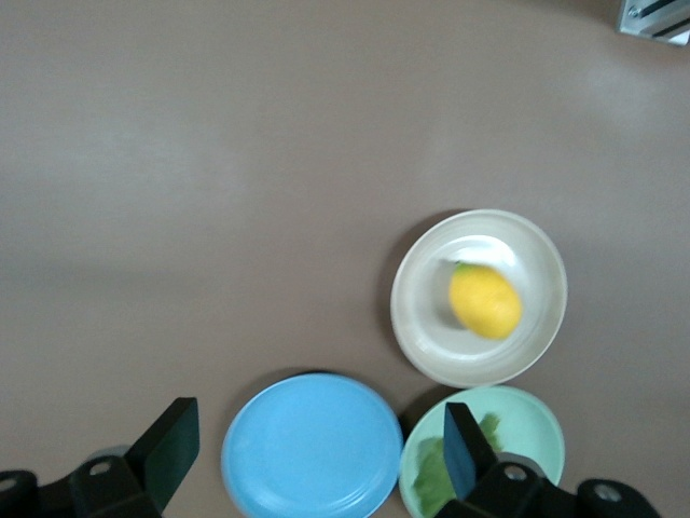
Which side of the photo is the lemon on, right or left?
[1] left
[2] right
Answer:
[2]
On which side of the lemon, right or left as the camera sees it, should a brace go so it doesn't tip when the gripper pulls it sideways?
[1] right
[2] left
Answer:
[2]
